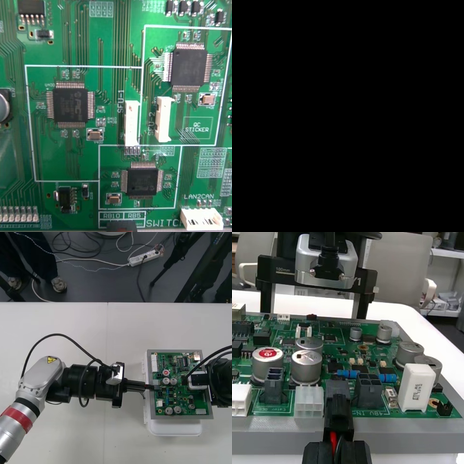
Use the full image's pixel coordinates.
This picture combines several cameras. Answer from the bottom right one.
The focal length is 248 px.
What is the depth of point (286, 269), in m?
0.221
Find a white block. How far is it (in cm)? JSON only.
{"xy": [415, 385], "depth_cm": 12.9}
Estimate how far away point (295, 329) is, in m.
0.219
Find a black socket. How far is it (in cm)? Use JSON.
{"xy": [338, 389], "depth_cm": 13.0}
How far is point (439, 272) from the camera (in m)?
3.114
